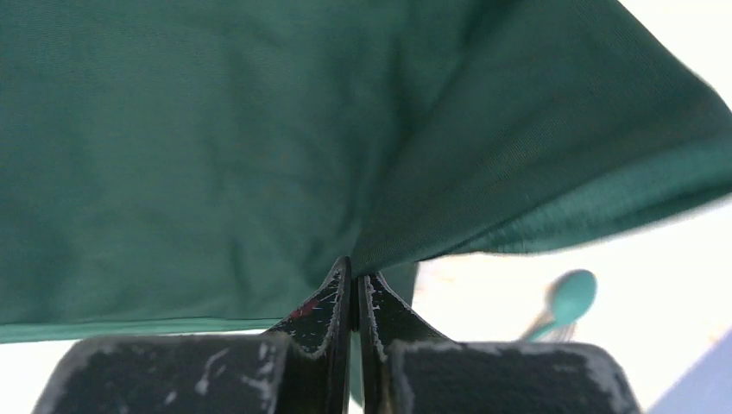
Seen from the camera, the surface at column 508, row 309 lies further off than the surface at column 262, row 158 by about nine centimetres.
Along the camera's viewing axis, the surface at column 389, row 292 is ten centimetres out.
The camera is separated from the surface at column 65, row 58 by seventeen centimetres.
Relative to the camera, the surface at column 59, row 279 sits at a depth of twenty-one centimetres.
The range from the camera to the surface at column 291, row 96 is nineteen centimetres.
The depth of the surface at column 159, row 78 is eighteen centimetres.
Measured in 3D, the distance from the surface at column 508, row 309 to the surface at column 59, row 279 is thirty centimetres.
